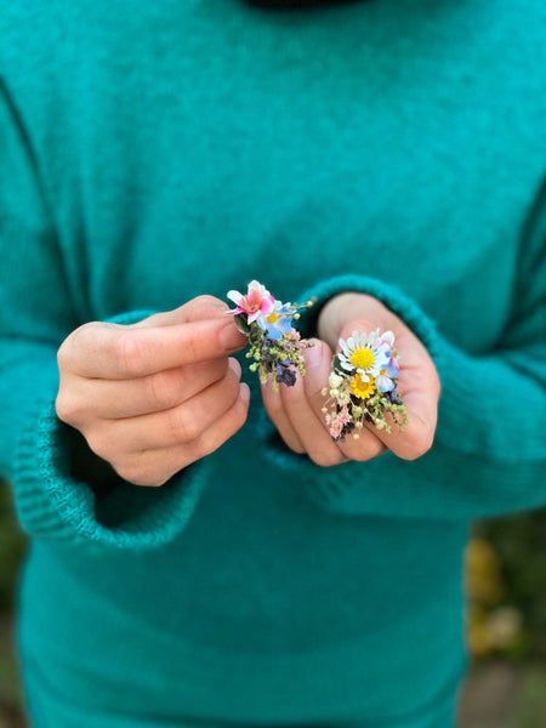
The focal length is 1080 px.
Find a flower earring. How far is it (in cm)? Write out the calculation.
Position in the image: (364, 386)
Edges: (353, 436), (377, 329)
Apparent size = √((377 - 353)² + (436 - 329)²) = 110 px
Actual size ≈ 5.0 cm
Distance = focal length · actual size / apparent size = 1080 · 5.0 / 110 = 49.1 cm
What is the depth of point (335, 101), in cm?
62.7
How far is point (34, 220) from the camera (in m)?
0.627
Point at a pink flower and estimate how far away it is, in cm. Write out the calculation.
Position in the image: (252, 301)
Edges: (231, 300), (274, 300)
Apparent size = 274 - 231 = 43 px
Actual size ≈ 2.0 cm
Distance = focal length · actual size / apparent size = 1080 · 2.0 / 43 = 50.2 cm
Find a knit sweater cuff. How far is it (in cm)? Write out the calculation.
Position in the image: (78, 496)
Edges: (17, 448), (180, 530)
Apparent size = √((180 - 17)² + (530 - 448)²) = 182 px
Actual size ≈ 9.3 cm
Distance = focal length · actual size / apparent size = 1080 · 9.3 / 182 = 55.2 cm
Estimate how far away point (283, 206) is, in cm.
62.9
